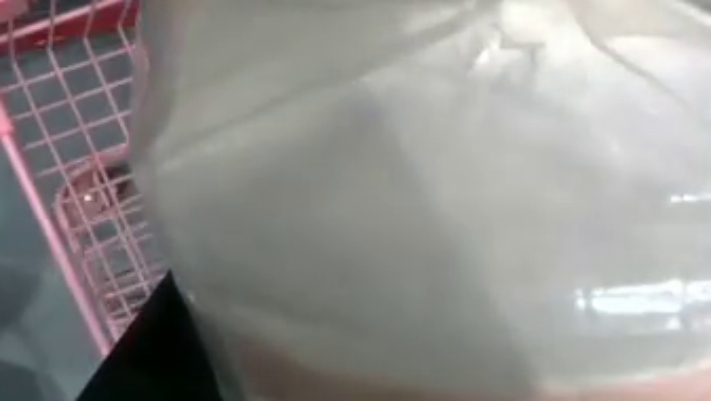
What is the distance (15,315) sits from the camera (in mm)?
1009

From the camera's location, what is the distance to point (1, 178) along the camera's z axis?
1.003 m

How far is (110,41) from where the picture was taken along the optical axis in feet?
3.622

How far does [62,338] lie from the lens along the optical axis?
3.383 feet
